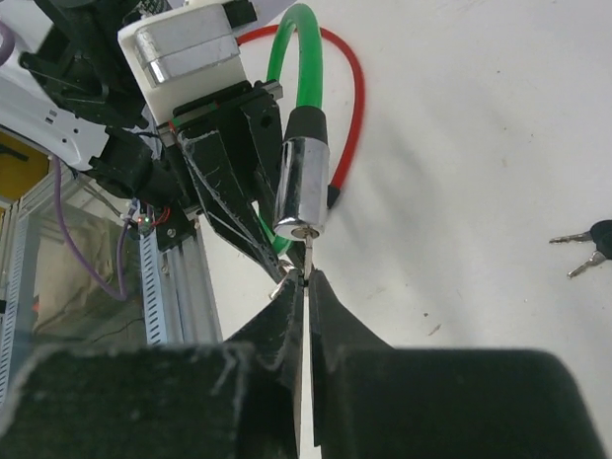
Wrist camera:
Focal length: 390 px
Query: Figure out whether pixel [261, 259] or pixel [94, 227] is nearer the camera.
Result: pixel [261, 259]
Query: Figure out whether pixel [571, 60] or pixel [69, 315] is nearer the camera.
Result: pixel [571, 60]
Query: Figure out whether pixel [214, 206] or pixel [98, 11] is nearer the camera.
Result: pixel [98, 11]
